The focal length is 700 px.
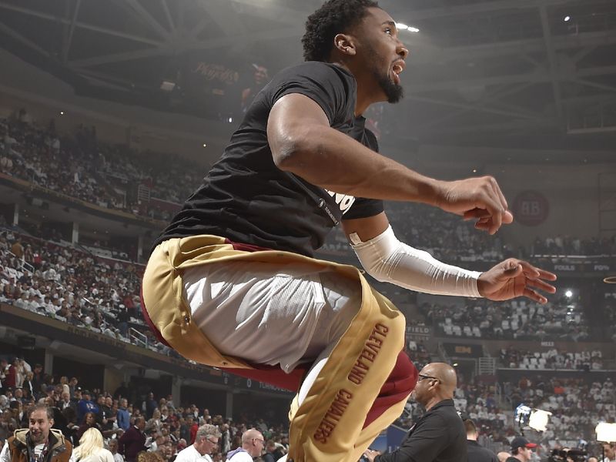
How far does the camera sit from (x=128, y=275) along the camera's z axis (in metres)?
20.8

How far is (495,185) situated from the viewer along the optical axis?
51.0 inches

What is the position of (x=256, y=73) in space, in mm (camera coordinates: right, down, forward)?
(-1725, -5225, 23281)

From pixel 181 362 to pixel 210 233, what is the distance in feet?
57.5

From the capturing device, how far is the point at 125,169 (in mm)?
23672

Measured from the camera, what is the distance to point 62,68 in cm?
2280

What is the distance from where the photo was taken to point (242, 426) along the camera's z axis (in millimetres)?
18297

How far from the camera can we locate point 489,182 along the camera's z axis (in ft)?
4.25

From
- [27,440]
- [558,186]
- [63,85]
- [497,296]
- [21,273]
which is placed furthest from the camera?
[558,186]

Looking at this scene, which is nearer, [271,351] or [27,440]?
[271,351]

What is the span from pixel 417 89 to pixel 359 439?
25.6 meters

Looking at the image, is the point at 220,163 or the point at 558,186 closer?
the point at 220,163

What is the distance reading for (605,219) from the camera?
92.7 feet

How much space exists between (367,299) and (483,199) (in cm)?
28

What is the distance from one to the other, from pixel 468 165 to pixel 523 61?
19.0 feet

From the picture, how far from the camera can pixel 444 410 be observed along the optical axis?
3.39 meters

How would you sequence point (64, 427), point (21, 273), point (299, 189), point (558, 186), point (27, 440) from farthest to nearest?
point (558, 186)
point (21, 273)
point (64, 427)
point (27, 440)
point (299, 189)

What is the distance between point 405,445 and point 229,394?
19522 millimetres

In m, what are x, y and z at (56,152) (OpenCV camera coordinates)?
(-7.70, -2.42, 21.50)

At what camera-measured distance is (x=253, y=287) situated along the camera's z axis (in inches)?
51.3

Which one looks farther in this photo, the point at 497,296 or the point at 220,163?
the point at 497,296

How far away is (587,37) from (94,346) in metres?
17.6

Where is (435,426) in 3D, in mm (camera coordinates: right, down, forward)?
(591, 909, 3256)
